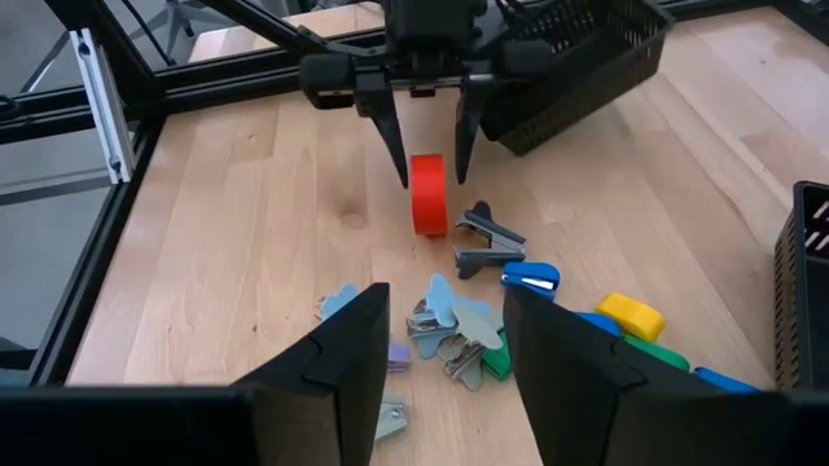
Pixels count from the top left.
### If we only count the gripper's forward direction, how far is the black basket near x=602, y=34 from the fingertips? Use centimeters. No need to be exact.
33

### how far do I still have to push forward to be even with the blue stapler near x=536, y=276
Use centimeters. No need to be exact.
17

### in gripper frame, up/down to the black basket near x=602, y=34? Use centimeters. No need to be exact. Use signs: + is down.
-9

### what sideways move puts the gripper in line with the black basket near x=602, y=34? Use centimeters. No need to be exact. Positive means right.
16

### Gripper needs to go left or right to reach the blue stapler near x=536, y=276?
right

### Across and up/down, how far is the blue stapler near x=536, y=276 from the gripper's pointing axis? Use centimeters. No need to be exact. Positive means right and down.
(7, 7)

